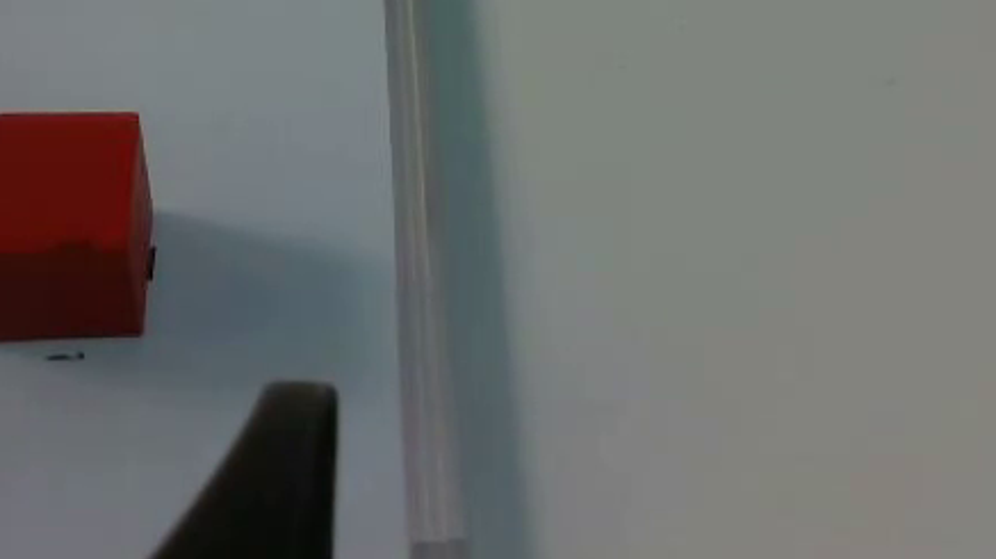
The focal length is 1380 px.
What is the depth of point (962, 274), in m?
0.45
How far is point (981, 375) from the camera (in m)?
0.43
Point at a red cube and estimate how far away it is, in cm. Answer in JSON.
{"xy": [46, 247], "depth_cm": 38.2}
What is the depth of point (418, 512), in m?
0.39
